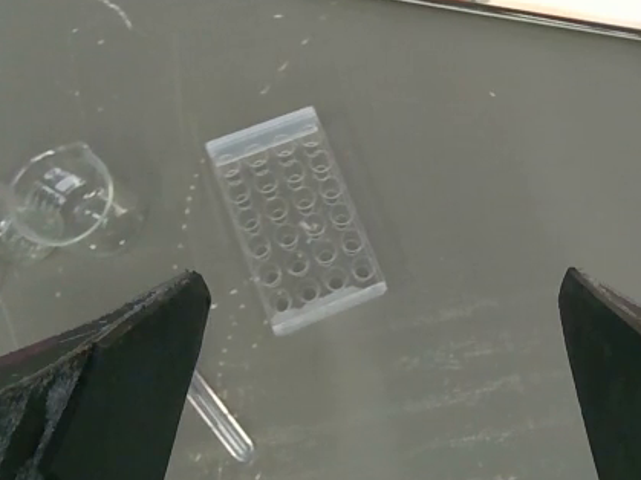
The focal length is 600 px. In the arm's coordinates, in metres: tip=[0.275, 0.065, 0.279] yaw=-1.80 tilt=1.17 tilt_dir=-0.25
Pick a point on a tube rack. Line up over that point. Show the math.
Tube rack: at (294, 219)
Where the gripper would land: (363, 347)
Offset right in the picture ≈ -0.049 m
Offset up in the picture ≈ 0.084 m
Picture right, in the arm's axes = (cos(yaw), sin(yaw)) = (cos(-1.80), sin(-1.80)) = (-0.227, -0.974)
Picture up, in the arm's axes = (-sin(yaw), cos(yaw)) = (0.974, -0.227)
Move = offset right * picture right + offset up * picture up = -0.049 * (-0.227, -0.974) + 0.084 * (0.974, -0.227) = (0.093, 0.029) m
New position = tip + move = (0.275, 0.065) + (0.093, 0.029) = (0.368, 0.094) m
Distance to move = sqrt(0.093^2 + 0.029^2) = 0.097 m
Lined up before moving (within 0.02 m)? 0.097 >= 0.02, so no
